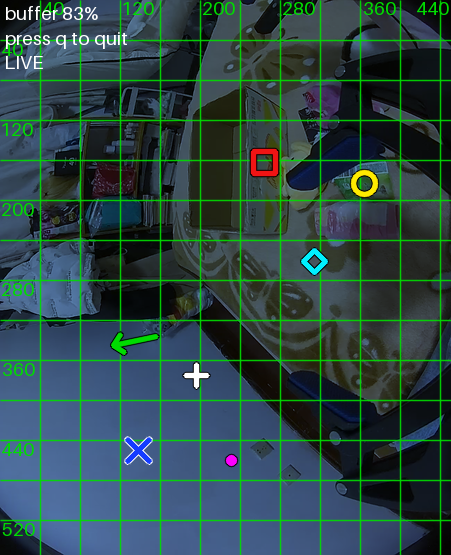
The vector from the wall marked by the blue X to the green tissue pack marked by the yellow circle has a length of 1.143 metres.
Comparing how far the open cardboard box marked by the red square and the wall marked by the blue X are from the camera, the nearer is the open cardboard box.
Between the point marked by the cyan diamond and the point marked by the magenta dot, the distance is 0.952 metres.
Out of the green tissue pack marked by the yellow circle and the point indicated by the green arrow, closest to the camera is the green tissue pack marked by the yellow circle.
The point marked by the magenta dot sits 0.722 metres from the camera.
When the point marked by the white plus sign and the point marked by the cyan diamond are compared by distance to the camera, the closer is the point marked by the cyan diamond.
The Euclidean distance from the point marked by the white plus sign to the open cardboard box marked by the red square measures 1.121 metres.
